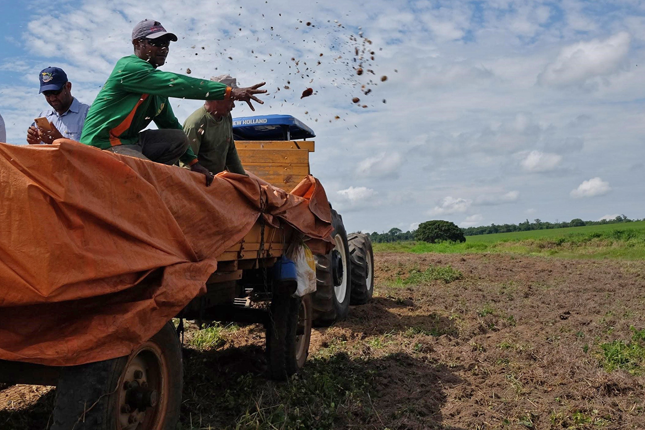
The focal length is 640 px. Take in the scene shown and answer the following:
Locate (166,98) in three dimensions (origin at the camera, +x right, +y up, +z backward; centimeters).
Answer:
(-108, 81, -445)

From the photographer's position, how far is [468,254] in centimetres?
1985

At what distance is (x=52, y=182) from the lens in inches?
100

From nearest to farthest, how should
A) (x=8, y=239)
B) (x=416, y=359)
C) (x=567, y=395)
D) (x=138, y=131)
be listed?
(x=8, y=239) < (x=138, y=131) < (x=567, y=395) < (x=416, y=359)

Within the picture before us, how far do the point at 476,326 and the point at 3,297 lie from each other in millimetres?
6400

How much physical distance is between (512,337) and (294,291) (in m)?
3.44

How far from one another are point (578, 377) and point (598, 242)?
927 inches

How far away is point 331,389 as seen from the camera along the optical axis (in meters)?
5.07

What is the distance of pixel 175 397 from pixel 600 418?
3121 millimetres

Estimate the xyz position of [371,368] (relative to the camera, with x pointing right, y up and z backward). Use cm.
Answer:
(46, -145, -601)

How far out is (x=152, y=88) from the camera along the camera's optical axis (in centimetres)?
400

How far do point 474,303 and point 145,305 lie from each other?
7.75 metres

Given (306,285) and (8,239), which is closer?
(8,239)

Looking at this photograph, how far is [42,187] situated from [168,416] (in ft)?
5.08

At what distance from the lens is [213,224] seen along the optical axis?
359 cm

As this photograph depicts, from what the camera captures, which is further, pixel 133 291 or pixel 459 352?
pixel 459 352

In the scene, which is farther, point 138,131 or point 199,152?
point 199,152

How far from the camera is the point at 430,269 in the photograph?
44.8 feet

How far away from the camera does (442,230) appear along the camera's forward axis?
39.3m

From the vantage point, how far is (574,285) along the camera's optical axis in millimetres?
12254

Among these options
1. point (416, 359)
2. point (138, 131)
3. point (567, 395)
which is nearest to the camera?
point (138, 131)

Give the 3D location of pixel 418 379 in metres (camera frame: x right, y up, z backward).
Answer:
(0.87, -1.49, -5.76)

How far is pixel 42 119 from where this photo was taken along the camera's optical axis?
14.1 ft
